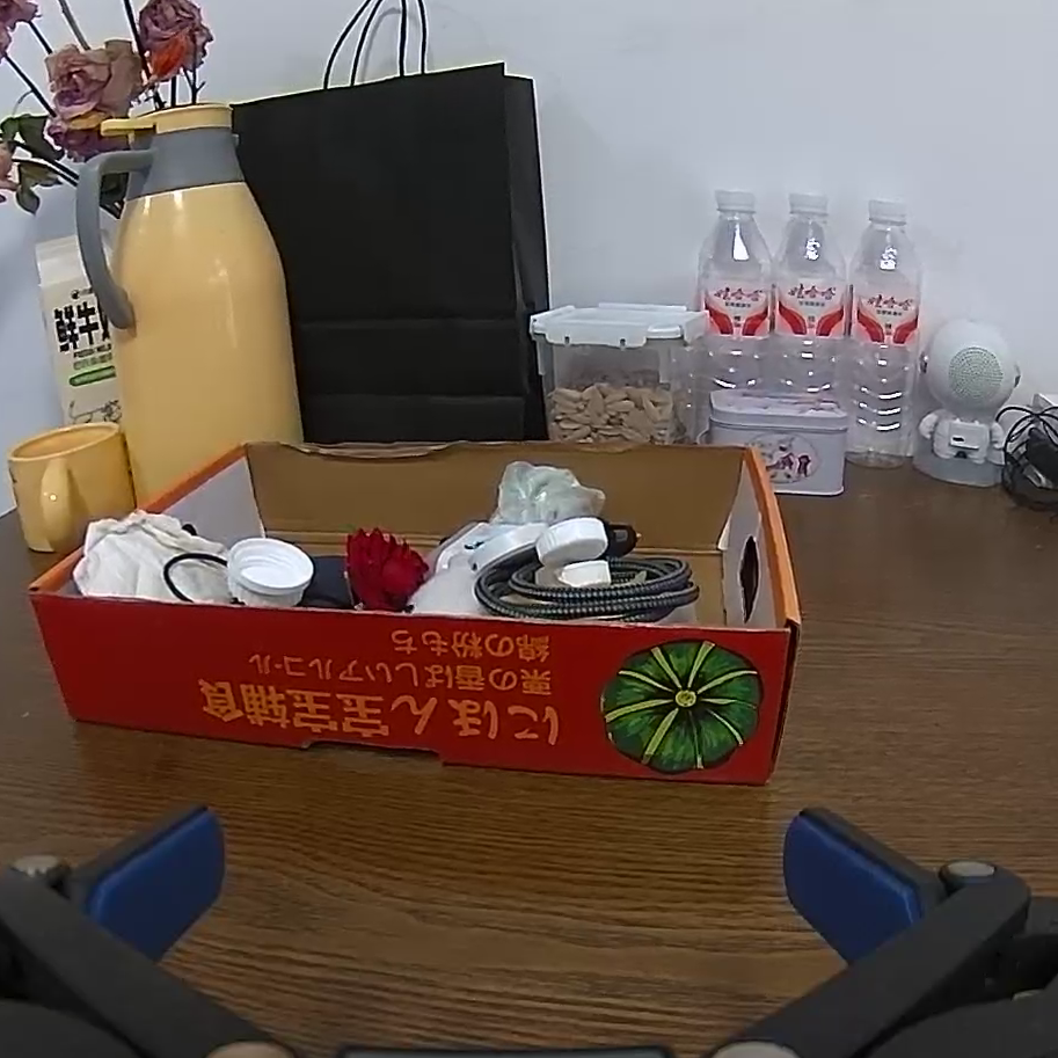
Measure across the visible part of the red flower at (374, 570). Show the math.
Physical size ≈ 4.1 cm
Opposite edges: (345, 570), (428, 570)
Size in pixels = 428 − 345 = 83 px
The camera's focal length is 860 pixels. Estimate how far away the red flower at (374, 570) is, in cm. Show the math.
Distance = focal length × physical size / size in pixels = 860 × 4.1 / 83 = 42.5 cm
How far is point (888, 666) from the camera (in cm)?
40.2
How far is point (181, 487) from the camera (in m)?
0.475
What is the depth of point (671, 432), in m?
0.634
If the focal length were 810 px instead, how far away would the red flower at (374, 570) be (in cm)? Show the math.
Distance = focal length × physical size / size in pixels = 810 × 4.1 / 83 = 40.0 cm
